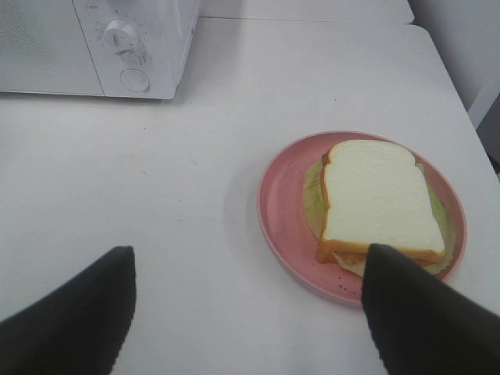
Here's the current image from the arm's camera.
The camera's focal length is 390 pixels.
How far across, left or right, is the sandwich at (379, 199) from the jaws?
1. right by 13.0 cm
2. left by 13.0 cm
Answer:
1
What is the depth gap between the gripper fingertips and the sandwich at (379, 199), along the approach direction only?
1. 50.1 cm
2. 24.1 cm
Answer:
2
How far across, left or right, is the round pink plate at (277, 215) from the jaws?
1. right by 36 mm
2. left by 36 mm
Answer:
1
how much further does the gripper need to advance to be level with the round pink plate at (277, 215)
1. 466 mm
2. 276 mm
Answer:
2
